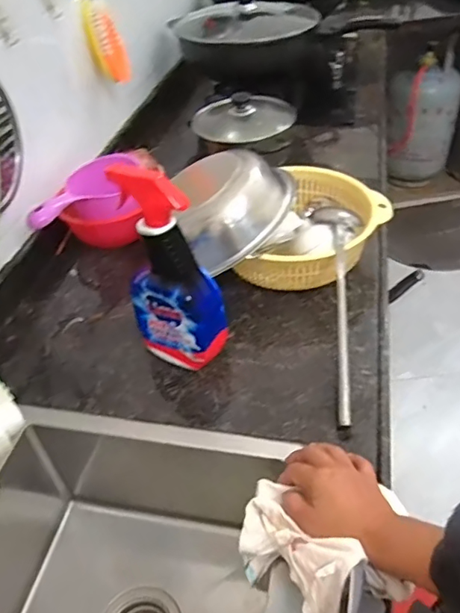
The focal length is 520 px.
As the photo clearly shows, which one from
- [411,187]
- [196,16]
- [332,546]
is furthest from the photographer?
[411,187]

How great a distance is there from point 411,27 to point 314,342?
1825mm

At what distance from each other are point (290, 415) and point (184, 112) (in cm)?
101.5

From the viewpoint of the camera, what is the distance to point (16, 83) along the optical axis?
0.821m

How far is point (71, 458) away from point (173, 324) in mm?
282

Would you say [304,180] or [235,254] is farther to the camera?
[304,180]

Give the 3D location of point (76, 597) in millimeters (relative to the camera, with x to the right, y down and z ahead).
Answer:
(-210, 398, 710)

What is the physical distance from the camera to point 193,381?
0.692 metres

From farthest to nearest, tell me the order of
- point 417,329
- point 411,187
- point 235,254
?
point 411,187 > point 417,329 > point 235,254

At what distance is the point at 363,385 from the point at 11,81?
0.705 metres

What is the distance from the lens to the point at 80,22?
3.377 feet

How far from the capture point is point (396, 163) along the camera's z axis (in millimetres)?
2438

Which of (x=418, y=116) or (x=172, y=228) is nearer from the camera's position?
(x=172, y=228)

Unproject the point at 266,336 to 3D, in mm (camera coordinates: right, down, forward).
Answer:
(52, 43, 739)

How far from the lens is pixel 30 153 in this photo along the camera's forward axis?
33.71 inches

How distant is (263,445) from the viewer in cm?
60.5

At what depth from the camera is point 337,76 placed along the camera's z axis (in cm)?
148.5

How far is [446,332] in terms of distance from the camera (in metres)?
1.910

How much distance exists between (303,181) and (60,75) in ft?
1.656

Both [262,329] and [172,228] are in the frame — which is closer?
[172,228]

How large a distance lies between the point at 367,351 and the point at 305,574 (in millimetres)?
333

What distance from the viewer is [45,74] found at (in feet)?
3.003

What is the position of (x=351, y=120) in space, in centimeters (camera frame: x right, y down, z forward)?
(29.9, -45.8, 126.3)
